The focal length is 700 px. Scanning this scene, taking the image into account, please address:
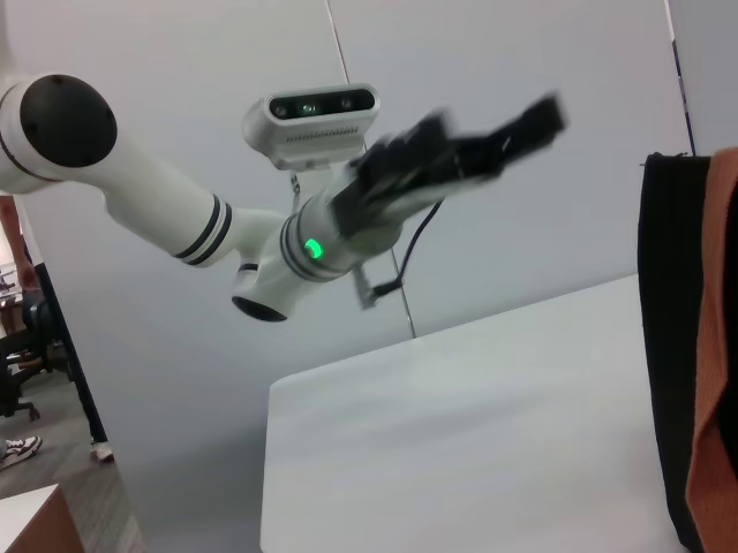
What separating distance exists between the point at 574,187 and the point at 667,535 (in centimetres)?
57.6

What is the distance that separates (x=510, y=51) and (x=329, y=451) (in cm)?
52.8

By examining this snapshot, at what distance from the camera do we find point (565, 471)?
456 millimetres

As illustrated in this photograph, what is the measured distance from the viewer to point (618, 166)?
2.888ft

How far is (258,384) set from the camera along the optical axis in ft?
2.805

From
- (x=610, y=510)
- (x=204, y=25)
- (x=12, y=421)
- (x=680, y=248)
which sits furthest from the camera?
(x=12, y=421)

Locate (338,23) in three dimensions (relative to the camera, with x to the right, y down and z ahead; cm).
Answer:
(-4.4, -29.3, 80.9)

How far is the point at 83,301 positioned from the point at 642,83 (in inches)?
28.33

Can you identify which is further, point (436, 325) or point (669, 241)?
point (436, 325)

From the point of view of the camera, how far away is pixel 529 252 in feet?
2.896

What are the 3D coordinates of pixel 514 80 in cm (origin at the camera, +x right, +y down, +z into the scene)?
(16.6, -23.9, 84.6)

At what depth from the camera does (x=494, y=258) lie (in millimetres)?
878

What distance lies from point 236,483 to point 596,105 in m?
0.643

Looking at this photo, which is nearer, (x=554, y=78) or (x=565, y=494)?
(x=565, y=494)

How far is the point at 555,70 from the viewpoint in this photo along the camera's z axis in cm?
85.1

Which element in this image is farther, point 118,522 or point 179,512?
point 118,522

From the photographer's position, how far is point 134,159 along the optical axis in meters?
0.501

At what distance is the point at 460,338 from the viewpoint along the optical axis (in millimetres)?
810

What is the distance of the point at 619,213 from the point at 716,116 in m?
0.156

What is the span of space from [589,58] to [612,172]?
5.59 inches

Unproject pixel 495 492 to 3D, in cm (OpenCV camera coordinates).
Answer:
(7.6, 13.8, 45.2)

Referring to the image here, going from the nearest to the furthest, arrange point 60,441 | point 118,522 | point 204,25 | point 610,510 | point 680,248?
point 680,248
point 610,510
point 204,25
point 118,522
point 60,441

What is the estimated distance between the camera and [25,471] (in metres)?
2.656
